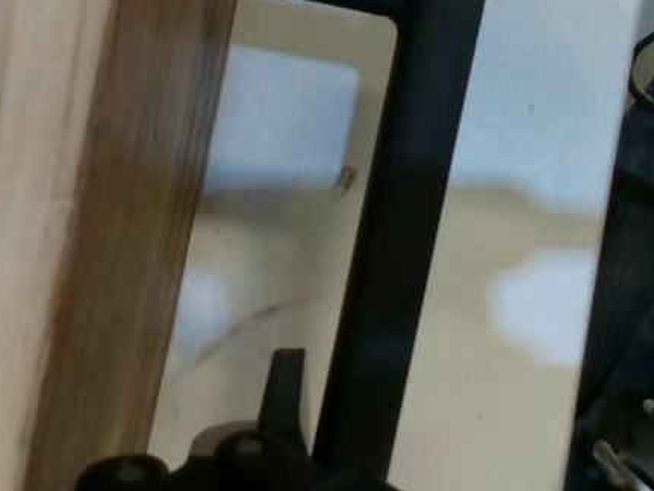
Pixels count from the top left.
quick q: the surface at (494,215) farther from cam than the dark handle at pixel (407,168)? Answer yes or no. yes
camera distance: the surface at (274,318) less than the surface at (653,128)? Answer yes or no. yes
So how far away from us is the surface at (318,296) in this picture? 9.8 in
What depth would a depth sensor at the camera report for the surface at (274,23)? 9.7 in
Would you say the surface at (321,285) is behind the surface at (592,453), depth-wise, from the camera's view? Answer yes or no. no
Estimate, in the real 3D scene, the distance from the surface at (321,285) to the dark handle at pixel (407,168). 3.4 in
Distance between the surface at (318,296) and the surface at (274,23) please 3.0 in
